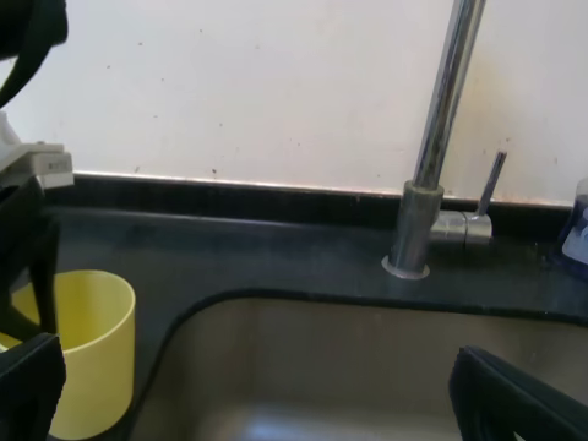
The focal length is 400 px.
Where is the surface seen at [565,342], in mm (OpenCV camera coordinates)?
(247, 112, 385)

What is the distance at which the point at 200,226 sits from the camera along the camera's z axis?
1.607ft

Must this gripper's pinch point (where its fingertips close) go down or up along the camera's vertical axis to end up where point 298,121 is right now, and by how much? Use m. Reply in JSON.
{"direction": "up", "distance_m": 0.151}

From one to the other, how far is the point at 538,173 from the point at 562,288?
15.3cm

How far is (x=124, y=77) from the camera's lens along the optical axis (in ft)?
1.541

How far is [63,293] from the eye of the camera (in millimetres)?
249

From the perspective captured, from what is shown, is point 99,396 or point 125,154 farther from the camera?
point 125,154

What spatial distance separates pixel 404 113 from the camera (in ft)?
1.585

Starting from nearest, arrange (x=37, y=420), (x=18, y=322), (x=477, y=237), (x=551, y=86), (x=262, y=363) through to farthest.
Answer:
1. (x=37, y=420)
2. (x=18, y=322)
3. (x=262, y=363)
4. (x=477, y=237)
5. (x=551, y=86)

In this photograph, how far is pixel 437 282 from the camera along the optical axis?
42.0 centimetres

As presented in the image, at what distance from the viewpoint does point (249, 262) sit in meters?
0.423

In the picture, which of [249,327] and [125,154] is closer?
[249,327]

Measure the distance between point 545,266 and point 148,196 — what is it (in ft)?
1.570

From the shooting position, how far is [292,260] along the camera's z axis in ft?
1.428

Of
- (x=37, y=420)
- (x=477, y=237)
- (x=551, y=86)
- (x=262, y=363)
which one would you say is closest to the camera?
(x=37, y=420)

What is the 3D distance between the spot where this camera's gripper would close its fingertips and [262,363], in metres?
0.286

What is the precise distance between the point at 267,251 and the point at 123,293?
215mm

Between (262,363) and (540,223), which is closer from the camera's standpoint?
(262,363)

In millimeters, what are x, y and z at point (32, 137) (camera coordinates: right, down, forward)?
(-347, -110, 503)

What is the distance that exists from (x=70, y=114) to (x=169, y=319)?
32.5 centimetres

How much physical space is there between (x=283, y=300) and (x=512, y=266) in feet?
0.871

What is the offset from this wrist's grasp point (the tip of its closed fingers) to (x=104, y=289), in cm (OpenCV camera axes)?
(-11.8, 1.4, 15.7)

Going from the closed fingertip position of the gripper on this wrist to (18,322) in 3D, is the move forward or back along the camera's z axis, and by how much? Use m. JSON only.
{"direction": "forward", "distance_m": 0.101}

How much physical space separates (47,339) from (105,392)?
0.159m

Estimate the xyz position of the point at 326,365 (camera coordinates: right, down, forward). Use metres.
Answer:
(0.029, 0.133, 0.369)

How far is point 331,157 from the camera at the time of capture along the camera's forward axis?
1.664 feet

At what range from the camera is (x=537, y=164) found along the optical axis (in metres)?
0.509
